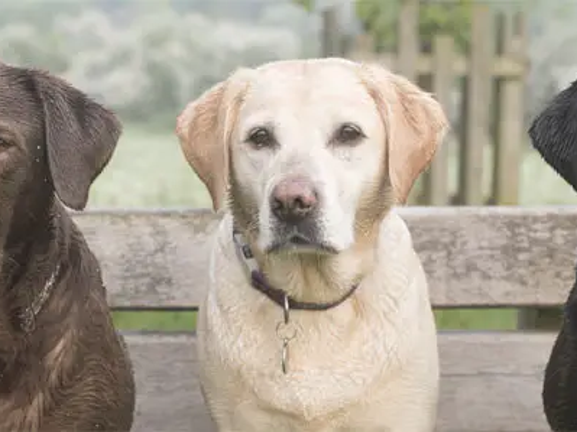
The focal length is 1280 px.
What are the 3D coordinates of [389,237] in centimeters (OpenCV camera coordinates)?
(26, 6, 325)

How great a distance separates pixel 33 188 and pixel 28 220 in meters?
0.08

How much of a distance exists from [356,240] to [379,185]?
16 cm

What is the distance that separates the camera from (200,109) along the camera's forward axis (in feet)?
10.4

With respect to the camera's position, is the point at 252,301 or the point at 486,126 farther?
the point at 486,126

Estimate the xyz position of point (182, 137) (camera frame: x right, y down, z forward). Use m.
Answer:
(-0.26, -0.19, 3.14)

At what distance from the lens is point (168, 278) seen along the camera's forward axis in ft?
12.8

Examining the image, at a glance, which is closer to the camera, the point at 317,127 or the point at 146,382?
the point at 317,127

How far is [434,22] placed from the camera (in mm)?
7605

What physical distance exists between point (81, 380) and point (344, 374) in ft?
2.09

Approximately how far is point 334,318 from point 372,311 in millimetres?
95

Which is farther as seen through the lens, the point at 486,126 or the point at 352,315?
the point at 486,126

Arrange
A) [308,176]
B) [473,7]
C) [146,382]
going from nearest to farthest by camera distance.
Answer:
[308,176], [146,382], [473,7]

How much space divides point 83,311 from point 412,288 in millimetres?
820

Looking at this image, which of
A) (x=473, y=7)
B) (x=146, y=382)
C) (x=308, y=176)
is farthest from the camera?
(x=473, y=7)

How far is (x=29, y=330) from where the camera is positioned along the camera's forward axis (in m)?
3.01

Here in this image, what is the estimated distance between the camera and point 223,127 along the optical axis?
308 cm

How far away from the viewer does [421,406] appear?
3.17 metres

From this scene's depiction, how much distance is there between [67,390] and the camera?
119 inches

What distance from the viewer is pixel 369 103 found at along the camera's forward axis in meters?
3.04

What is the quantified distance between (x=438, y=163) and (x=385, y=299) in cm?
415

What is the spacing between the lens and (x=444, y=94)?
7437 mm

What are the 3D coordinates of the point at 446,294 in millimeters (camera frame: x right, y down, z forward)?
(484, 240, 3919)
